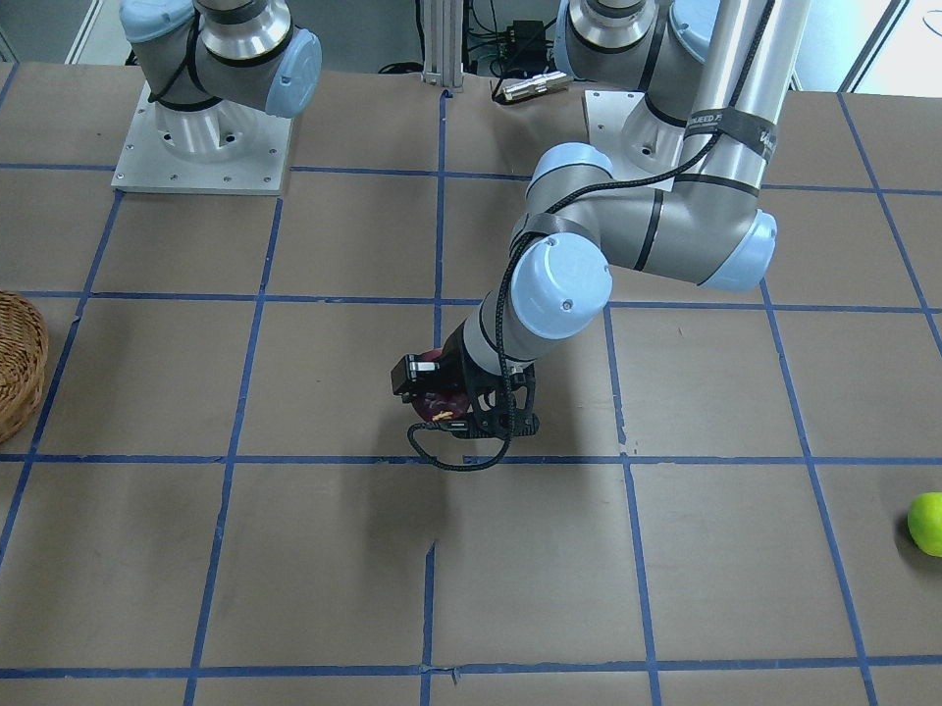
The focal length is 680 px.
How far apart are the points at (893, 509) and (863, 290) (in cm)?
33.7
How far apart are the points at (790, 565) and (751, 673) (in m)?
0.136
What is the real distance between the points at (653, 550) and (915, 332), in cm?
52.9
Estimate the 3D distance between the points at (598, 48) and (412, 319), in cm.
44.9
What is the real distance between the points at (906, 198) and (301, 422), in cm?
100.7
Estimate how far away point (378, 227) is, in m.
1.033
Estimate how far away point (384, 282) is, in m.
0.983
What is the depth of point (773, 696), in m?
0.738
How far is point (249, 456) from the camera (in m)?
0.845
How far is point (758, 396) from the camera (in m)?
0.920
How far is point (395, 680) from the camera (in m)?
0.723
